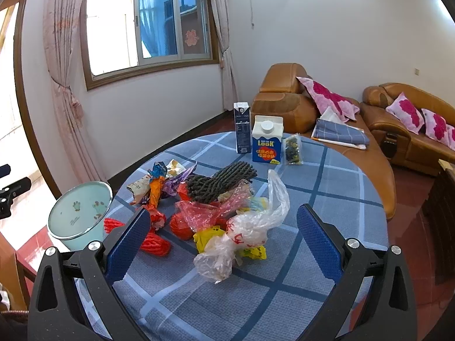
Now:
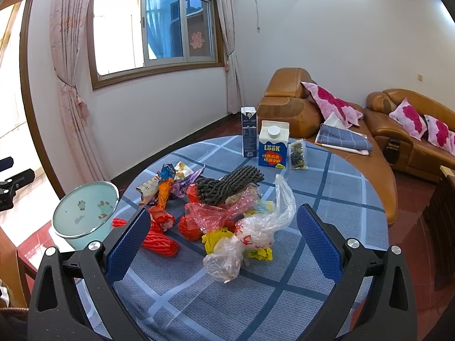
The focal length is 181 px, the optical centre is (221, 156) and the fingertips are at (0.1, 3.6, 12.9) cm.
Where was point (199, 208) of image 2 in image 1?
[189, 206]
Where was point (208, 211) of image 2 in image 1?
[199, 209]
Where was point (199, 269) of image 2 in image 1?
[191, 269]
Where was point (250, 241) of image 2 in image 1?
[241, 239]
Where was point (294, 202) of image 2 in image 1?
[287, 198]
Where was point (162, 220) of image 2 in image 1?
[153, 219]
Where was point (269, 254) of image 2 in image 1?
[263, 253]
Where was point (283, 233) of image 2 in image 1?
[278, 231]
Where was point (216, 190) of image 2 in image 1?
[207, 187]
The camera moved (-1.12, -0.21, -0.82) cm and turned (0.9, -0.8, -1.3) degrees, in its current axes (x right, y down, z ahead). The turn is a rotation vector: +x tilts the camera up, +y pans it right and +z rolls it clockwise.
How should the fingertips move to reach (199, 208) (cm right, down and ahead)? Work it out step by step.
In image 1: (189, 206)
Lens distortion: small
Without the rotation = (189, 206) rotated by (-0.9, 0.8, 1.3) degrees = (190, 208)
Shift in x = 190 - 199 = -9 px, too small to triangulate
Depth ≈ 24.4 cm
Right of the camera ≈ -3.1 cm
Down from the camera ≈ 7.2 cm
Offset = (right, down, depth) - fingertips = (-3.1, 7.2, 24.4) - (0.1, 3.6, 12.9) = (-3.2, 3.6, 11.5) cm
Between the fingers? no
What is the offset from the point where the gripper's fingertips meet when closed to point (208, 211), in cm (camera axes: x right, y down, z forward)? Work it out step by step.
In image 1: (199, 209)
Lens distortion: small
Without the rotation = (199, 209) rotated by (-0.9, 0.8, 1.3) degrees = (200, 212)
Shift in x = 200 - 208 = -8 px, too small to triangulate
Depth ≈ 24.7 cm
Right of the camera ≈ -1.8 cm
Down from the camera ≈ 7.7 cm
Offset = (right, down, depth) - fingertips = (-1.8, 7.7, 24.7) - (0.1, 3.6, 12.9) = (-1.9, 4.1, 11.8) cm
Between the fingers? no
